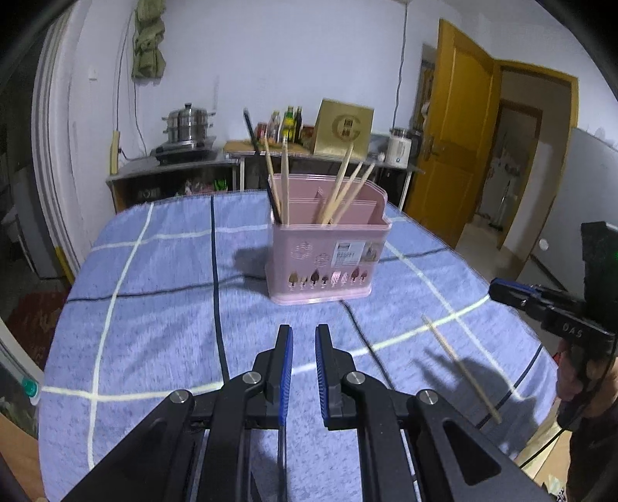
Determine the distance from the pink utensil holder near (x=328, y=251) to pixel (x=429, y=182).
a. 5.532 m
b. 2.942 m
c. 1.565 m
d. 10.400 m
c.

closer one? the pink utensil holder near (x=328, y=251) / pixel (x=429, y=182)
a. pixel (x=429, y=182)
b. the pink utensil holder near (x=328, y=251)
b.

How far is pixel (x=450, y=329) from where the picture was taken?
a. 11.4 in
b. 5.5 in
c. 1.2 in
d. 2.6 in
a.

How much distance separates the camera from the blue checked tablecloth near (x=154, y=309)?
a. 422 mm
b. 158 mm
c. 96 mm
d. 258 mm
d.

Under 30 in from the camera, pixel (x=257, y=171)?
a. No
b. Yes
a.

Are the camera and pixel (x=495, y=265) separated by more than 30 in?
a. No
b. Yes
b.

